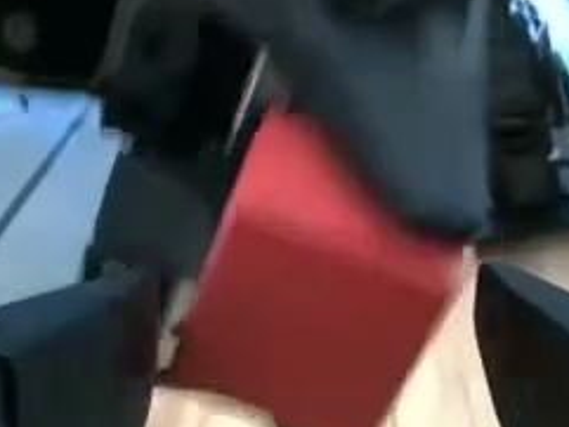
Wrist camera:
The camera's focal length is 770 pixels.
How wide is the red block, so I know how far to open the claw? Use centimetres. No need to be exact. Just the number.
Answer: 3
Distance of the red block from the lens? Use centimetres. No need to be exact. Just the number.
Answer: 10
